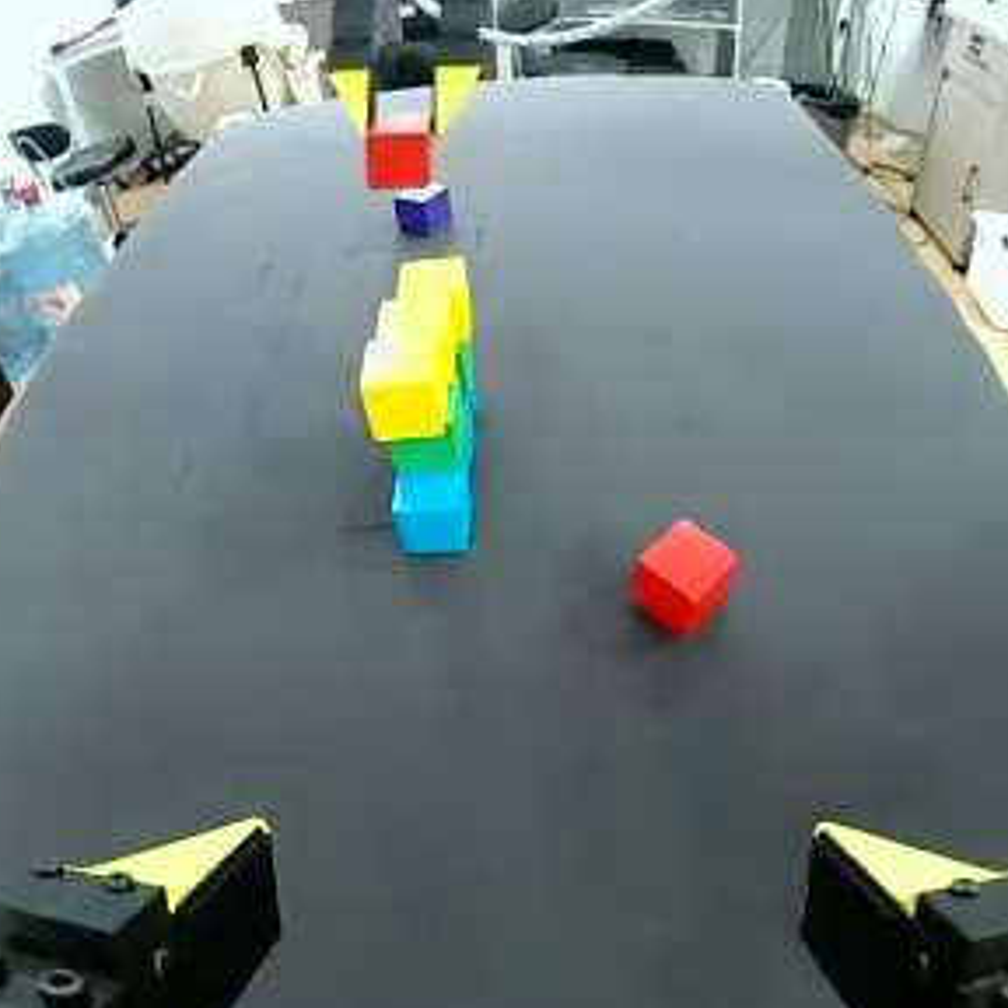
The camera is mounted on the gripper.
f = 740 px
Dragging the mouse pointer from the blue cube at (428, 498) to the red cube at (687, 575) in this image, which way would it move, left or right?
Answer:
right
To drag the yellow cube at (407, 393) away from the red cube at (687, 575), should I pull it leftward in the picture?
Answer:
yes
